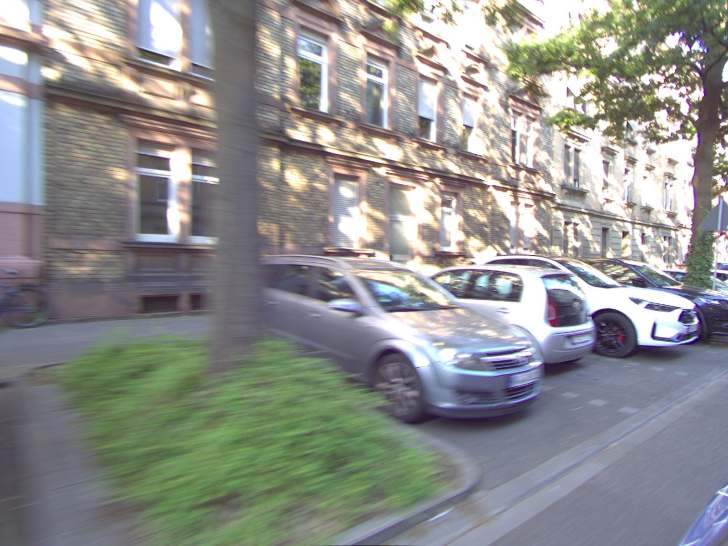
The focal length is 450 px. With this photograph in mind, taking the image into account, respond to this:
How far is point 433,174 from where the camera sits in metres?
15.0

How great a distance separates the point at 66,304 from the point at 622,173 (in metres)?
26.8

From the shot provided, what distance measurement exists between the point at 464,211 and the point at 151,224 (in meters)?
10.3

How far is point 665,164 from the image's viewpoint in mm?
29344

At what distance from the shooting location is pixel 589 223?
73.2ft

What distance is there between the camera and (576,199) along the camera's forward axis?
21.2 metres

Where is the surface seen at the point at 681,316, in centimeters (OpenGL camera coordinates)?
(498, -66, -702)

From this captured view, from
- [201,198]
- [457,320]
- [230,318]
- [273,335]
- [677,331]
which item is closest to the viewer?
[230,318]

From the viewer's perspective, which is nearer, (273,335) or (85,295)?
(273,335)

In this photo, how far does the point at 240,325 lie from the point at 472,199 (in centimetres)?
1179

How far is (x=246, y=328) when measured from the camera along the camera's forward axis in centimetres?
631

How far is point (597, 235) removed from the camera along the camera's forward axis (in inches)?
912

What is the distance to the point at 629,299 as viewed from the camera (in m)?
7.26

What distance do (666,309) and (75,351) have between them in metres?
8.28

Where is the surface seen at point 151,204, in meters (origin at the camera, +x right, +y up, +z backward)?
(-6.38, 1.99, -13.61)

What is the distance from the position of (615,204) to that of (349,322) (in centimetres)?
2464

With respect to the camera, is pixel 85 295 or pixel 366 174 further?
pixel 366 174

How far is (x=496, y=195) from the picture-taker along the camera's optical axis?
17107mm

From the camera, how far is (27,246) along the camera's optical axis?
8.07m

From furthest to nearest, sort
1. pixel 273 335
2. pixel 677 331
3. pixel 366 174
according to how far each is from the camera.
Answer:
pixel 366 174 → pixel 677 331 → pixel 273 335

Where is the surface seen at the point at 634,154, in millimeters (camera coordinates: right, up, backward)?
(15527, 6521, -25612)

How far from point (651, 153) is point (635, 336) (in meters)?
26.1

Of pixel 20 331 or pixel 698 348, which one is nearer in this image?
pixel 20 331
